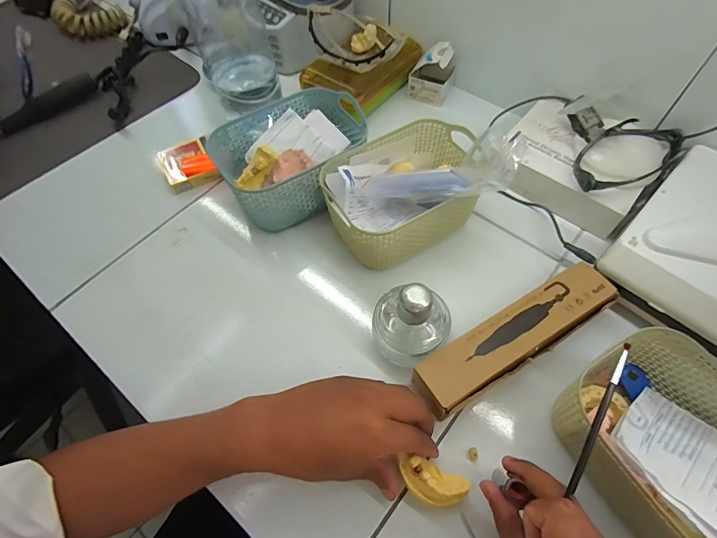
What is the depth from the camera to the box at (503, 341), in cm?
37.7
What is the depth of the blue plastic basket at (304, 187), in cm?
46.7
